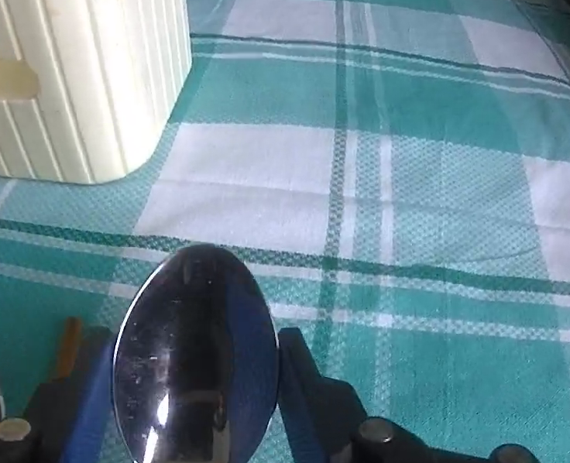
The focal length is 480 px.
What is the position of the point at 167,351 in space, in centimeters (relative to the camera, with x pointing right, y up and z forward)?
(-2.6, -2.8, 10.4)

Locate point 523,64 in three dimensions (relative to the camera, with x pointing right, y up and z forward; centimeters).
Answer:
(17.8, 11.5, 29.8)

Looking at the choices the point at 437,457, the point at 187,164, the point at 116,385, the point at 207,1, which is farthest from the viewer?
the point at 207,1

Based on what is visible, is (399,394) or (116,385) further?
(399,394)

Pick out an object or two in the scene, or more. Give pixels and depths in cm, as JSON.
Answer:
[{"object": "large spoon", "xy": [194, 375], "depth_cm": 10.3}]

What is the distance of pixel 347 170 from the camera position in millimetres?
215

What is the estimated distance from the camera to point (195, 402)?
3.98 inches

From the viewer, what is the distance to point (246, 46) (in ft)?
0.932

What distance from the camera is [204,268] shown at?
11.6 centimetres

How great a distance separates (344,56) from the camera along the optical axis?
0.283m

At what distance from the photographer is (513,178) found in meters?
0.220

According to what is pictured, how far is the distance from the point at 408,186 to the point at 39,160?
16.6 centimetres

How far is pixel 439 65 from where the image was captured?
28.4cm

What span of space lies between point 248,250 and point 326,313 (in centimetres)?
3.9

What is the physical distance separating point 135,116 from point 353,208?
100 mm

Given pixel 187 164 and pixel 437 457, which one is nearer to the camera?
pixel 437 457

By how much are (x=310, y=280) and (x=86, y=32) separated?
12.1 cm

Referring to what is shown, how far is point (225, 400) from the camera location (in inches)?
4.05
